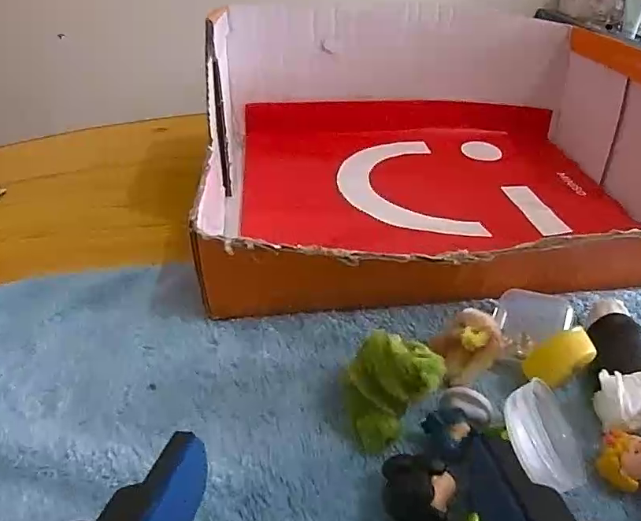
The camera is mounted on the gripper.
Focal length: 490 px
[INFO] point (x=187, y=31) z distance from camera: 1127 millimeters.
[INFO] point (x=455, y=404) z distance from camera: 154 millimeters.
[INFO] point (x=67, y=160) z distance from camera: 372 millimeters.
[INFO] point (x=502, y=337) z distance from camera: 175 millimeters.
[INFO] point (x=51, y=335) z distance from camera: 197 millimeters.
